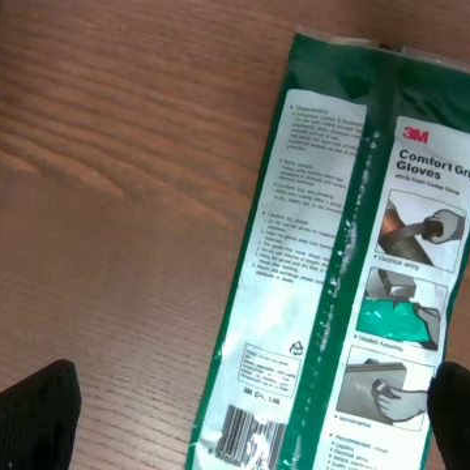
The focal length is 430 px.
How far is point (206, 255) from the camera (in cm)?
26.7
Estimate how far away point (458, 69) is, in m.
0.264
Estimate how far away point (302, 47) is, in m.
0.271
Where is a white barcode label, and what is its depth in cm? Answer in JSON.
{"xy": [248, 448], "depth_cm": 24.5}
